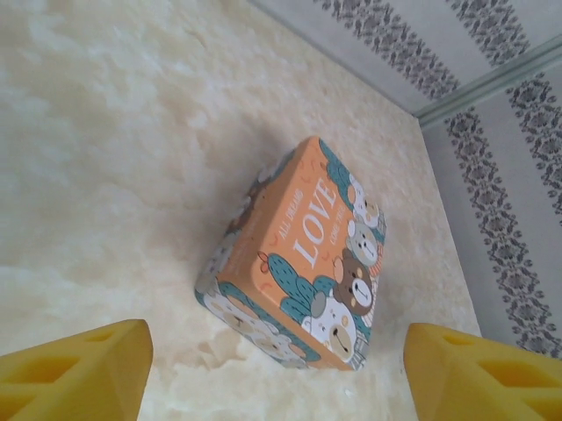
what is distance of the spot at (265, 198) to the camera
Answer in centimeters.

29.2

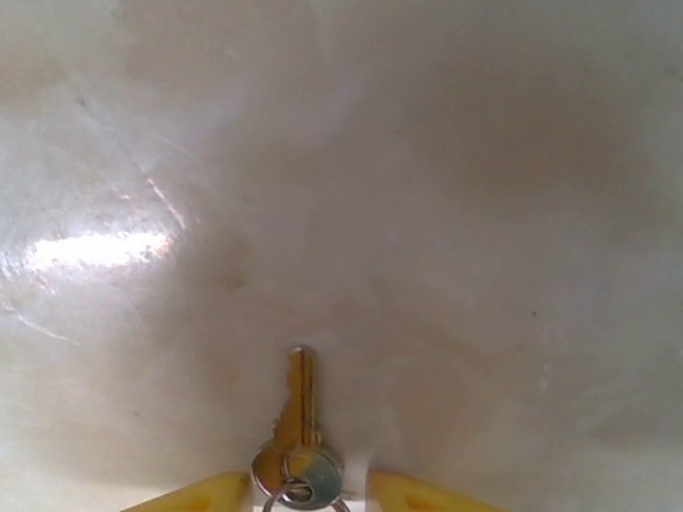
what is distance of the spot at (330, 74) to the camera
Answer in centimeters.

6.1

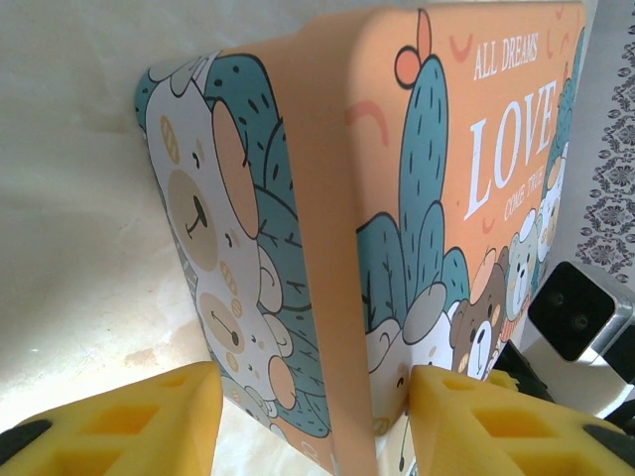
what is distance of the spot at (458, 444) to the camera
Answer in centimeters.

6.4

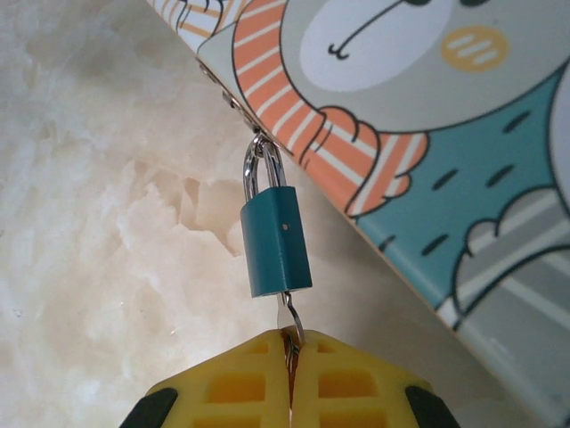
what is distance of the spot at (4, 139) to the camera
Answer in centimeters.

23.9

